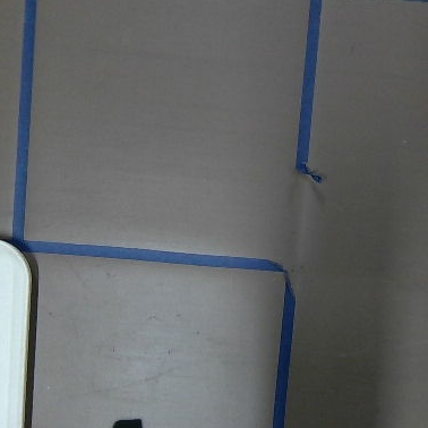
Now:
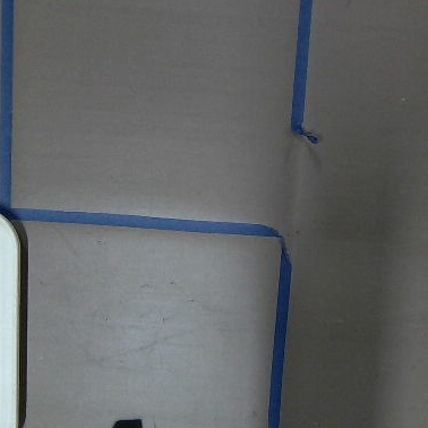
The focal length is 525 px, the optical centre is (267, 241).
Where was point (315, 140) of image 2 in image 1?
[319, 180]
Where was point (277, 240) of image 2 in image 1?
[282, 275]
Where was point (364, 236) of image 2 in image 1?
[366, 272]
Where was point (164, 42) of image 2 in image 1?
[176, 84]
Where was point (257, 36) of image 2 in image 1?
[265, 80]
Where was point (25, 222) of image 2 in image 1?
[37, 254]
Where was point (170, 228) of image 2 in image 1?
[177, 261]
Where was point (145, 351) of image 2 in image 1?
[150, 382]
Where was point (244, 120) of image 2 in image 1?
[251, 159]
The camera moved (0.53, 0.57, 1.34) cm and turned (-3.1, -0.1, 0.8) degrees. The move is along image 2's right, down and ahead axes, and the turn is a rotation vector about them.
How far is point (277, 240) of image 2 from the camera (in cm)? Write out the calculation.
Match in image 1: (282, 275)
Lens distortion: small
Corrected for the turn = (282, 275) rotated by (3.1, 0.1, -0.8) degrees = (283, 246)
Parallax in x = 283 - 277 = 6 px, too small to triangulate
Depth ≈ 44.9 cm
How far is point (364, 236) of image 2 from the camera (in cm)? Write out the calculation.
Match in image 1: (366, 272)
Lens distortion: small
Corrected for the turn = (366, 272) rotated by (3.1, 0.1, -0.8) degrees = (367, 242)
Parallax in y = 242 - 236 = 6 px, too small to triangulate
Depth ≈ 44.8 cm
